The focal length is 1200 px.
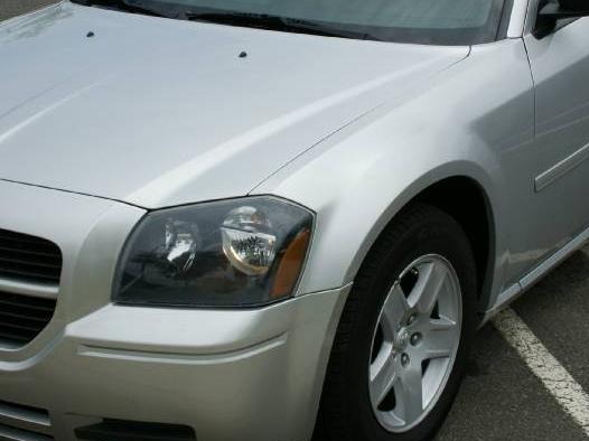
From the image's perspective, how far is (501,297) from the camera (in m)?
3.85

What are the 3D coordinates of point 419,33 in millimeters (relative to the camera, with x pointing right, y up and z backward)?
(400, 600, -3825)

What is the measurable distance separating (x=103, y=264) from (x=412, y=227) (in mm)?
848

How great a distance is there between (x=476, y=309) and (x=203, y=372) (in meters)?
1.17

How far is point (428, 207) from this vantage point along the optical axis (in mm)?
3337

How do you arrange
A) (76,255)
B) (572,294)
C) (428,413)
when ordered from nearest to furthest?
1. (76,255)
2. (428,413)
3. (572,294)

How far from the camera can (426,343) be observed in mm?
3507

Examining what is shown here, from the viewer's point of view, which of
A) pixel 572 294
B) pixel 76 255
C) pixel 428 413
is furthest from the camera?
pixel 572 294

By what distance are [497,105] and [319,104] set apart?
604 mm

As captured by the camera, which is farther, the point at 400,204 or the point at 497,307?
the point at 497,307

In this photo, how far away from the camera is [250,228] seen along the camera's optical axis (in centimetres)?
292

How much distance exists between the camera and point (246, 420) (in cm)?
293

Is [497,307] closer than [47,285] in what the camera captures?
No

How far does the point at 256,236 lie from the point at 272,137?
365 mm

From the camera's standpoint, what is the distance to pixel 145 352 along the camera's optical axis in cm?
284

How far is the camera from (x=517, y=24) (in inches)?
151

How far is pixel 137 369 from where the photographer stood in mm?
2851

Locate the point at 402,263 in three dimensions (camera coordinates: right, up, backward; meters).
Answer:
(0.29, -0.11, -3.20)

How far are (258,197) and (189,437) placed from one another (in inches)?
23.9

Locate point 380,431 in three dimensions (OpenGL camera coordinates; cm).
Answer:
(23, -57, -330)

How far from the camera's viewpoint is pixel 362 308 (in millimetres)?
3073

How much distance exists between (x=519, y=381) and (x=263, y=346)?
137cm
